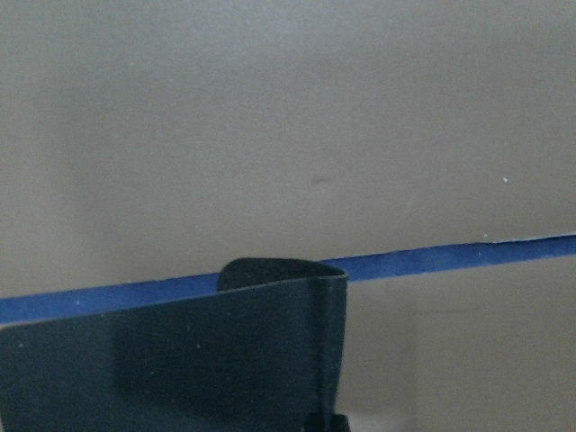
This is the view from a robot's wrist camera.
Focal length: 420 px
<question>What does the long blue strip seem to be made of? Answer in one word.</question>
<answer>Tape</answer>
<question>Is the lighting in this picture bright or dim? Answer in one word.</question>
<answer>Dim</answer>
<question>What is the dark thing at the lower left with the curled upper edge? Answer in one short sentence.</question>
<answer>It is a dark, smooth sheet-like object with a folded-over edge, but exactly what it is isn't clear.</answer>
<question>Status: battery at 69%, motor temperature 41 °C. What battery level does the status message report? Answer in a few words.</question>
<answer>69%</answer>
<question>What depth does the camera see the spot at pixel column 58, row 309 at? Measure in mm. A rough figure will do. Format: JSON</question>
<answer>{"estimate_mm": 165}</answer>
